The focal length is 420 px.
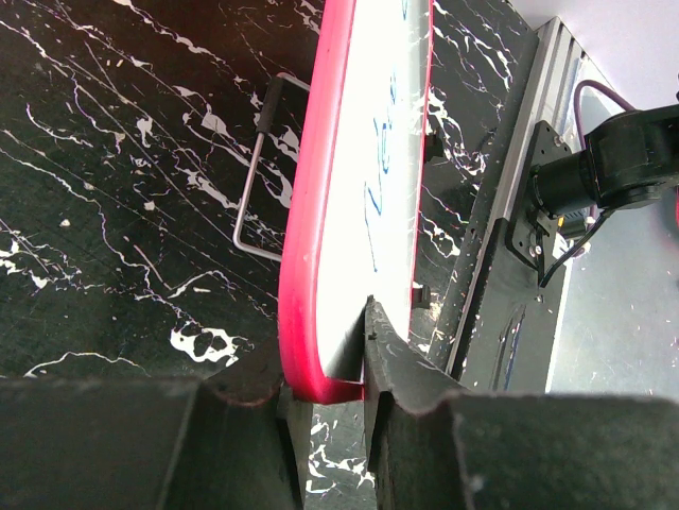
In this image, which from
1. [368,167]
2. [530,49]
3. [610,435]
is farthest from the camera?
[530,49]

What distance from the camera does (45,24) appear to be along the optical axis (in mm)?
259

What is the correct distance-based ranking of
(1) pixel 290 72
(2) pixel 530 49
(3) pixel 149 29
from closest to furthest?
(3) pixel 149 29, (1) pixel 290 72, (2) pixel 530 49

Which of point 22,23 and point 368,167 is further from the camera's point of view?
point 22,23

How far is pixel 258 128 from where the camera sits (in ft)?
1.06

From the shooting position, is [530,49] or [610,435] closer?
[610,435]

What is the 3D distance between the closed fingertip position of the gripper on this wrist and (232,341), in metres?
0.16

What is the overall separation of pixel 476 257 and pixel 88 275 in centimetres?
35.2

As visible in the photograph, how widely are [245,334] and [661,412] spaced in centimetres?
27.5

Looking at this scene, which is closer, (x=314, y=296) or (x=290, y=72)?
(x=314, y=296)

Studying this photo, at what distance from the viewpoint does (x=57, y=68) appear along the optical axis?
10.15 inches

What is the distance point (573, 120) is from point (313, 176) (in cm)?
63.3

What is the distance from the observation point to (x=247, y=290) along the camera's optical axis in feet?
0.97

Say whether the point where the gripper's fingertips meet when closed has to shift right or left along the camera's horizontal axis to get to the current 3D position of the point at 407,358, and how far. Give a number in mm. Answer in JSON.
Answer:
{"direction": "right", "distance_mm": 17}

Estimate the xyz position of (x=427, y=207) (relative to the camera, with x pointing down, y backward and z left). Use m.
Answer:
(-0.050, -0.403, -0.084)

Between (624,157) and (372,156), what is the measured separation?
0.36 metres

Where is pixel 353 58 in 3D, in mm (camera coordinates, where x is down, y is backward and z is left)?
(-45, -92, -3)

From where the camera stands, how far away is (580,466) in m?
0.03

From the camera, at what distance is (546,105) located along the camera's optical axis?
55.1 centimetres

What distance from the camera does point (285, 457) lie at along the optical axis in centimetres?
7.4

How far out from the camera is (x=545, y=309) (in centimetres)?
46.4

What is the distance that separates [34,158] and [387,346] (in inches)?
9.97

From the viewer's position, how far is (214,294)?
28.3 centimetres

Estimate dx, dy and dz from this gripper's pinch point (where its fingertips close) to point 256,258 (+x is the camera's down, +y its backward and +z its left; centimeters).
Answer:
(-1.9, -15.4, 6.0)

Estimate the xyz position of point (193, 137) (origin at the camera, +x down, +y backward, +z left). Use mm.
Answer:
(-87, -295, 105)

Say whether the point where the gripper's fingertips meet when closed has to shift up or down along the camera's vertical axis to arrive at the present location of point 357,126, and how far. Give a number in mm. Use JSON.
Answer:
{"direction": "up", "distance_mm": 53}

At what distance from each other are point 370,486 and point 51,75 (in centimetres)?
36.0
